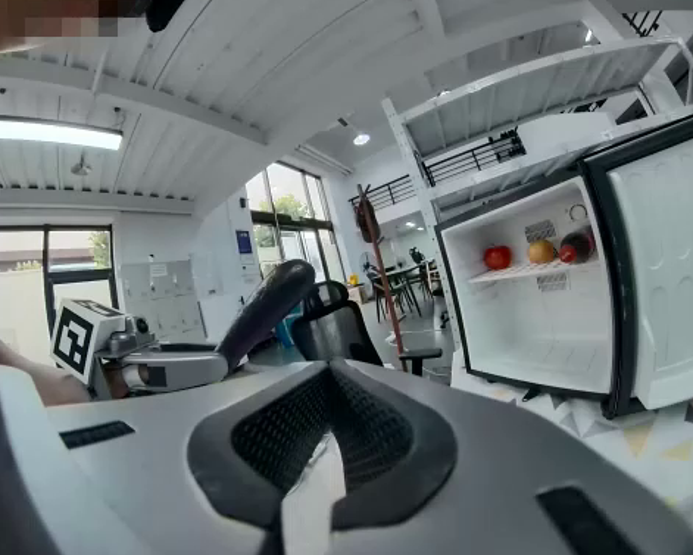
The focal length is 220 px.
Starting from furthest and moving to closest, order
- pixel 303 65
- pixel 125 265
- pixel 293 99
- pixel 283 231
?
pixel 283 231, pixel 125 265, pixel 293 99, pixel 303 65

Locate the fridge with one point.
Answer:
(551, 330)

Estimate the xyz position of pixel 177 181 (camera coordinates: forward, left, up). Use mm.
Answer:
(2316, 2263, 1230)

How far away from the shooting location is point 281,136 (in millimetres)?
1978

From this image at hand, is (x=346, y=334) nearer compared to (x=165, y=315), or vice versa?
(x=346, y=334)

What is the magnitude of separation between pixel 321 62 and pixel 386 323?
11.465 feet

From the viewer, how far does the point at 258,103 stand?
5.203 ft

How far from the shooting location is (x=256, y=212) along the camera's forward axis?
424.7cm

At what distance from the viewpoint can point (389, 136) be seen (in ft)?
17.575

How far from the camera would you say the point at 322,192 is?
247.18 inches

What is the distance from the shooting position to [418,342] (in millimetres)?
2480

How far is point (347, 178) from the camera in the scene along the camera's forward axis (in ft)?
22.579

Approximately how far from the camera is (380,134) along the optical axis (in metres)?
5.216

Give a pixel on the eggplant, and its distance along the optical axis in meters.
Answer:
(264,303), 0.200 meters

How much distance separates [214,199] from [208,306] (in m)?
1.555

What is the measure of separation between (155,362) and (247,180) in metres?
2.863

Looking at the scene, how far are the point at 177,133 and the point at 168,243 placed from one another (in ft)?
5.301

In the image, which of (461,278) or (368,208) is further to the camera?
(368,208)

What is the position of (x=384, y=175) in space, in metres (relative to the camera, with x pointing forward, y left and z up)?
(6.195, -1.185, 3.023)
